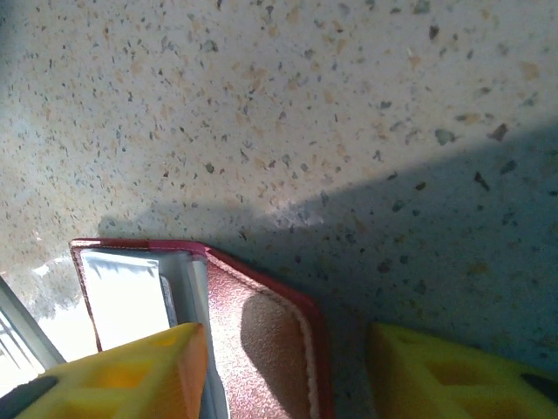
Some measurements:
Depth to point (256, 288), please. Answer in cm.
10.8 cm.

Which of point (302, 242) and point (489, 44) is the camera farther from?
Point (302, 242).

How far is point (256, 288) from point (332, 186) (cm)?
4.2 cm.

What's the depth to point (521, 122) (cm)?
6.5 cm.

At what distance from the camera does point (410, 387) appear (cm)?
6.3 cm.

